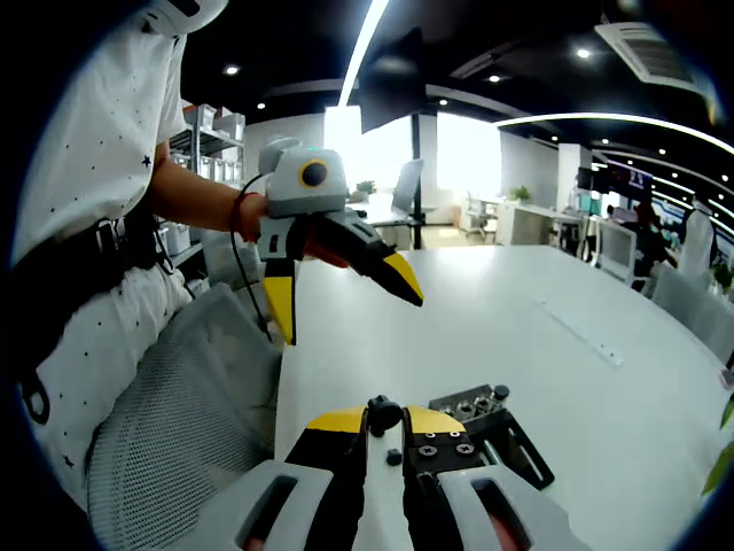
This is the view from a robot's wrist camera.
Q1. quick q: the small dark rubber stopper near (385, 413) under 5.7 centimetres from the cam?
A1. no

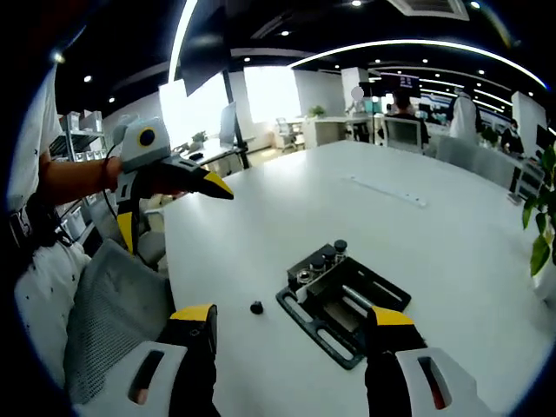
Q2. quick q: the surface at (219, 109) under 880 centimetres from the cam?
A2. yes

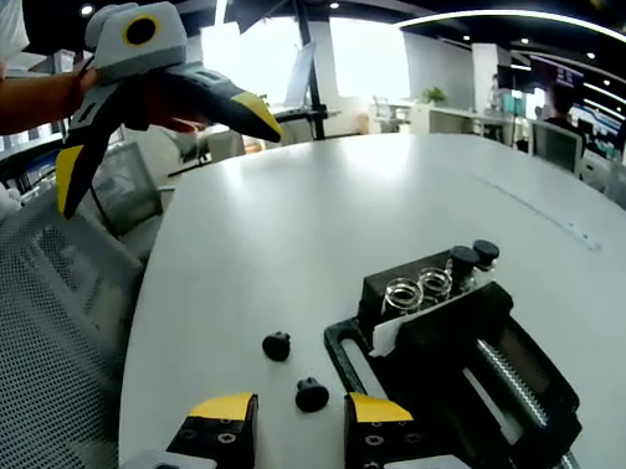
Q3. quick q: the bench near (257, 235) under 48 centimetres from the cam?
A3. yes

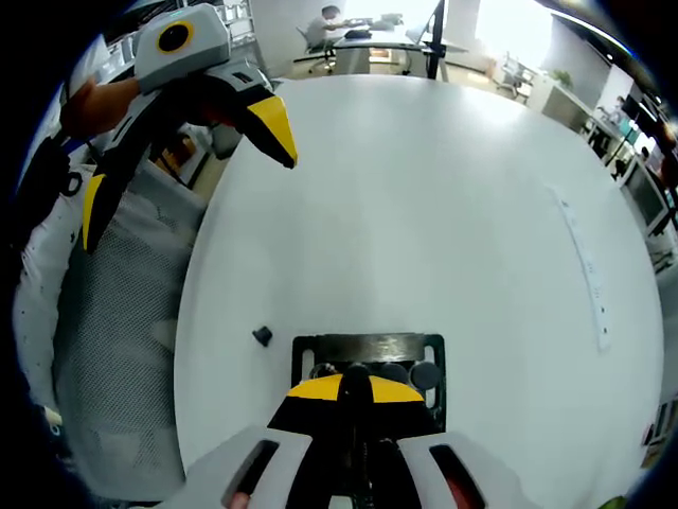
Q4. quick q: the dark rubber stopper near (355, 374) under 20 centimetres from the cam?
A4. yes

